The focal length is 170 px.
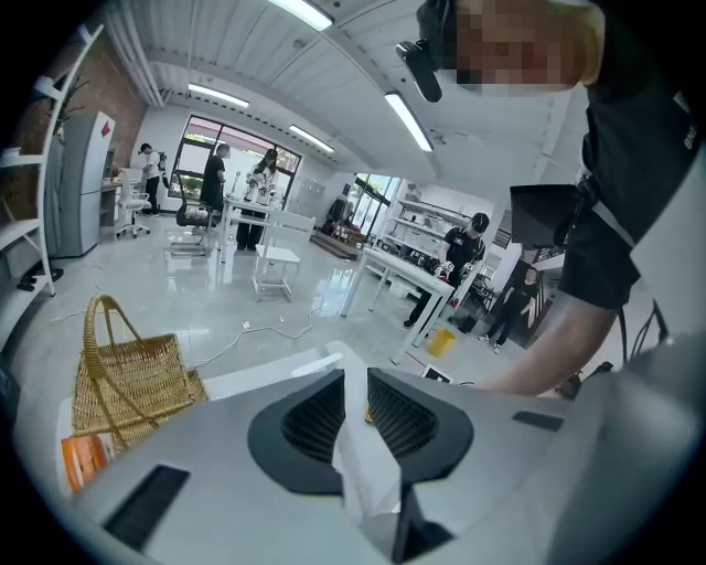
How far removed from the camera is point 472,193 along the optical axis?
2743 mm

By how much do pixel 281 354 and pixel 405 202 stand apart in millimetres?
3476

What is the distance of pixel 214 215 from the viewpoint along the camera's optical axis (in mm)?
3314

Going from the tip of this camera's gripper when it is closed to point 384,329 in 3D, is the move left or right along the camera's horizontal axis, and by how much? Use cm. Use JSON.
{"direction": "right", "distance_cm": 31.7}

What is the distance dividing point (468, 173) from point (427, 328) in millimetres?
3134

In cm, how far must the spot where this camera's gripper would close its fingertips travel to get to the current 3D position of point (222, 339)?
121.2

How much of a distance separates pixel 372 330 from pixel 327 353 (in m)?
1.148

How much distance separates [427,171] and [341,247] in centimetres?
298.2

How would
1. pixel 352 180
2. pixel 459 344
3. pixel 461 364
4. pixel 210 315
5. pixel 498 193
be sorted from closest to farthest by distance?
1. pixel 210 315
2. pixel 461 364
3. pixel 459 344
4. pixel 498 193
5. pixel 352 180

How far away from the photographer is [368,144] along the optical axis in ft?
9.897

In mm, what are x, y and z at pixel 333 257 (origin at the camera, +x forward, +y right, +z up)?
(4044, -542, 697)

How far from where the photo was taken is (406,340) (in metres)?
1.286

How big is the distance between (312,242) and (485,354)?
5.024 metres

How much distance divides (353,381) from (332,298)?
1.559 metres

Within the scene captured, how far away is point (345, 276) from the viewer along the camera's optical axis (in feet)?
10.087

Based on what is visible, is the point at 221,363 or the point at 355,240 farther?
the point at 355,240

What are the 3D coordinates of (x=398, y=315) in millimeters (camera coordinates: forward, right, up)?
(2342, 620, -421)

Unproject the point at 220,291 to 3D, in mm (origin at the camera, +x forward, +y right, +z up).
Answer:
(1289, -1249, -55)

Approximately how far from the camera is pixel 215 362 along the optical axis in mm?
735

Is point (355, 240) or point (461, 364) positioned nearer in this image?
point (461, 364)

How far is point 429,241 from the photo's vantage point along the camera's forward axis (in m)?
3.052

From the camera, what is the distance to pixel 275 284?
5.852 feet

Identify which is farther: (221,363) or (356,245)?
(356,245)

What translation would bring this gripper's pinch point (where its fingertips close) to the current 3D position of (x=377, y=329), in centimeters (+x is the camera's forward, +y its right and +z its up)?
(167.7, 23.4, -42.4)

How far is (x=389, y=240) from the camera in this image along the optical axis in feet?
12.358

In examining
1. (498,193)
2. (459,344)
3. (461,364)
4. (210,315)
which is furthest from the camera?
(498,193)

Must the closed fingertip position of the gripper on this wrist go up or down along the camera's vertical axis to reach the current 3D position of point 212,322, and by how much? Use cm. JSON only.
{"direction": "down", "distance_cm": 21.0}
